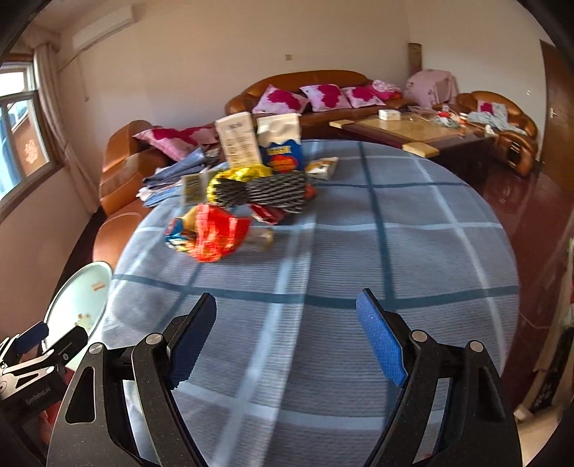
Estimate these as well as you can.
### depth from camera for the red foil wrapper at pixel <219, 234>
I need it in metres.
Approx. 0.224 m.

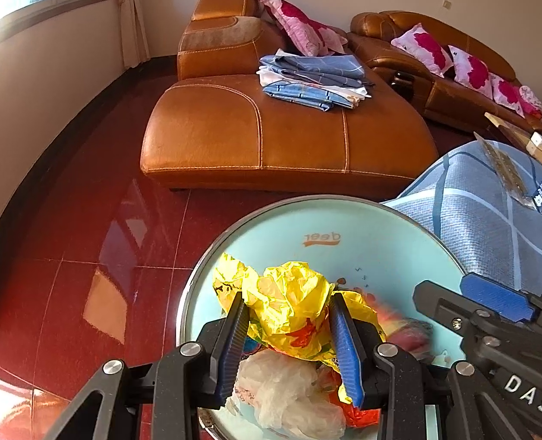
### depth from camera for the pale blue bin at pixel <373, 227>
I need it in metres.
Approx. 0.226 m.

